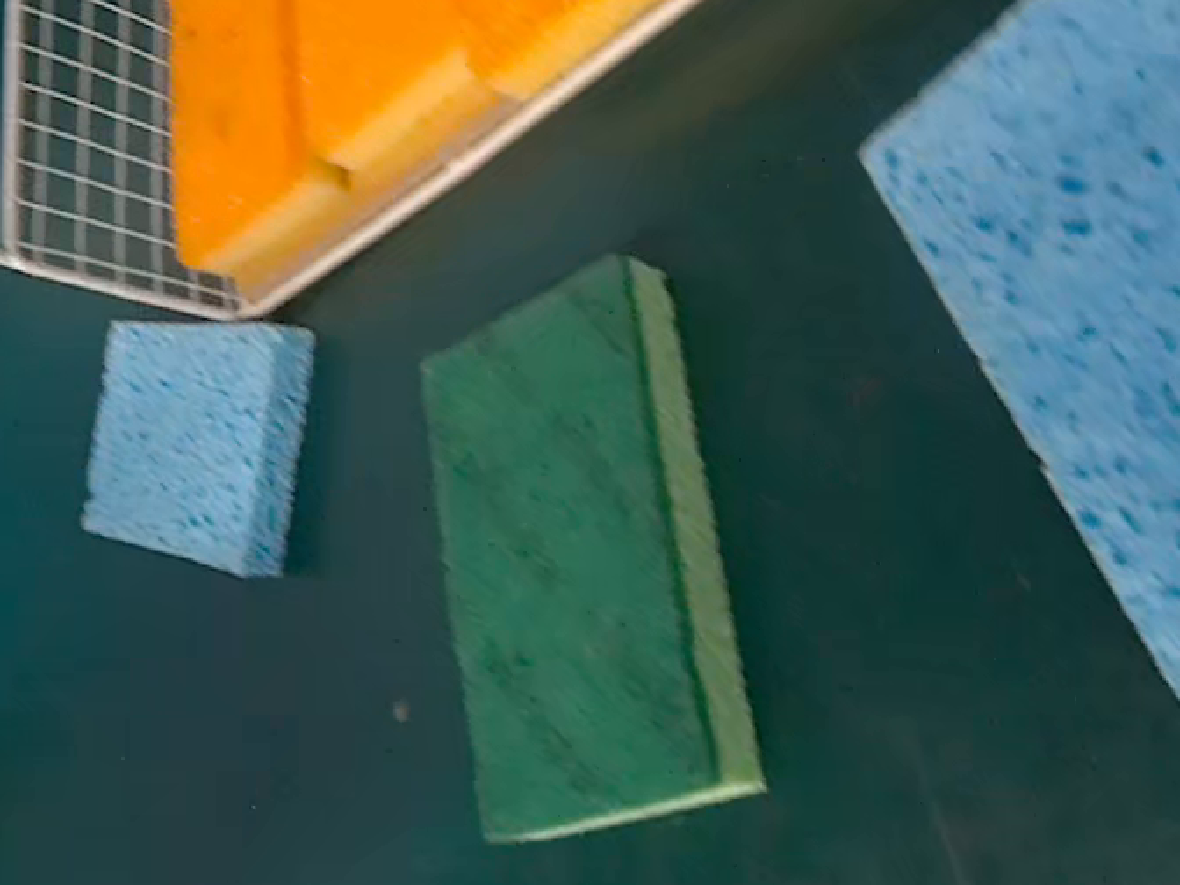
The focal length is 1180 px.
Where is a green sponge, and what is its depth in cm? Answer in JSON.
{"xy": [606, 706], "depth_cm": 26.2}
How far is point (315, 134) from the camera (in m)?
0.345
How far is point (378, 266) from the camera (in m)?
0.373
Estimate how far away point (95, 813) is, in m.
0.441
